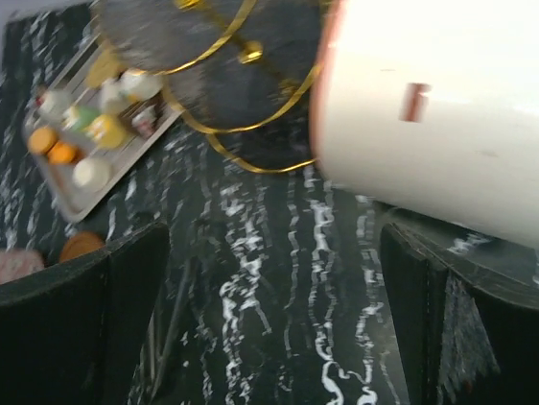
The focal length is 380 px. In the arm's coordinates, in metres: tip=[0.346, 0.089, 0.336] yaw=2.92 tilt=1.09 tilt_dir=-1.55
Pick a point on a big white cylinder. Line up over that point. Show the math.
Big white cylinder: pixel (456, 106)
Where the gripper would land: (392, 240)
Error right in the picture ≈ 0.072 m
Error up in the picture ≈ 0.070 m
Picture right, in the arm's axes = (cos(yaw), sin(yaw)) = (cos(2.92), sin(2.92)) = (-0.976, 0.220)
Picture up, in the arm's axes = (-sin(yaw), cos(yaw)) = (-0.220, -0.976)
Move = error right × picture right + error up × picture up = 0.072 × (-0.976, 0.220) + 0.070 × (-0.220, -0.976) = (-0.086, -0.052) m
Goal = tip + move = (0.346, 0.089) + (-0.086, -0.052) = (0.260, 0.037) m
Distance to move = √((-0.086)² + (-0.052)²) = 0.100 m
Lined up already (within 0.02 m)? 0.100 ≥ 0.02, so no
